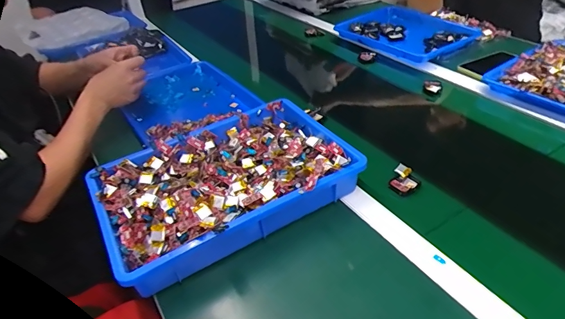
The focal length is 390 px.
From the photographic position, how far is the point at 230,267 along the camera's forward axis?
0.522m

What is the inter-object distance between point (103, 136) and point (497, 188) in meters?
1.208

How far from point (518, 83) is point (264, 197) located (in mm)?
585

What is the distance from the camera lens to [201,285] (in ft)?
1.670

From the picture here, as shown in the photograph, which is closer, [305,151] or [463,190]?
[305,151]

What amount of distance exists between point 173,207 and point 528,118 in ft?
2.311

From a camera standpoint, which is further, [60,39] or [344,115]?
[344,115]

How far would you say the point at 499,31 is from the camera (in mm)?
1028

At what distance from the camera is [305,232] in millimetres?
552

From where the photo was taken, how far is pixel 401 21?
1.166 m

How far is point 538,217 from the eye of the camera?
1.221 metres

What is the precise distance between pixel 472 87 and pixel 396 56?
205 mm

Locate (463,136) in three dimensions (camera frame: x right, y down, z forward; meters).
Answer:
(0.669, -0.084, 1.447)

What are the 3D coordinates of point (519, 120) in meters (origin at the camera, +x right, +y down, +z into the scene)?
(0.484, -0.079, 0.800)

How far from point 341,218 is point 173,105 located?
51.0 cm

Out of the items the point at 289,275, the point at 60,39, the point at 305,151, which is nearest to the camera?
the point at 289,275

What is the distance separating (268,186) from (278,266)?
4.36 inches

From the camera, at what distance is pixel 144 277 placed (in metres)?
0.458

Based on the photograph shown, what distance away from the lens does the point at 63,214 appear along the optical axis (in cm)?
75.7

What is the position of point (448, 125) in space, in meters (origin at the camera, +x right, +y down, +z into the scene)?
(0.587, -0.121, 1.382)

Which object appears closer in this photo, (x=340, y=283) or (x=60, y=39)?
(x=340, y=283)

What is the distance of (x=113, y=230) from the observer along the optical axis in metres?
0.524

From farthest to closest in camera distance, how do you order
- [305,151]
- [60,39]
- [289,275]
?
1. [60,39]
2. [305,151]
3. [289,275]
